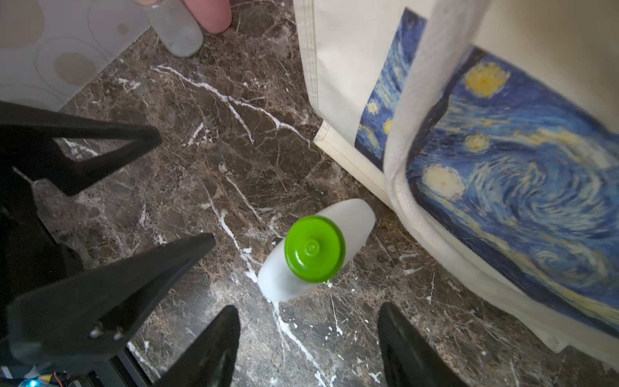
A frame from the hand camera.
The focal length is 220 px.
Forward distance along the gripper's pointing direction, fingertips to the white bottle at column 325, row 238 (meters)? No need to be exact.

It's 0.01 meters.

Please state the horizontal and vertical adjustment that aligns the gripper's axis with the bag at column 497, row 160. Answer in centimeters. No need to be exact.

In the gripper's frame, pointing the fingers straight at the bag at column 497, row 160 calls for a shift of 11 centimeters right and 5 centimeters up.

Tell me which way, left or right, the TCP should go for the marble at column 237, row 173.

From what I can see, left.

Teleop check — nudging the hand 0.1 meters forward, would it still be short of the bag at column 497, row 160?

nope

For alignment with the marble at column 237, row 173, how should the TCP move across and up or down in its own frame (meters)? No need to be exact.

To line the gripper up with the marble at column 237, row 173 in its own frame, it should move 0.11 meters left and 0.03 meters down.

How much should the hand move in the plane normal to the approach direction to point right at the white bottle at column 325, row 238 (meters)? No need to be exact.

It's 0.01 meters right and 0.03 meters up in the gripper's frame.

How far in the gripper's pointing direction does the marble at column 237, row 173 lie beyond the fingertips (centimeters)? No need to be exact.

It's 23 centimeters.

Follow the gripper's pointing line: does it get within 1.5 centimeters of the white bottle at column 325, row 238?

nope

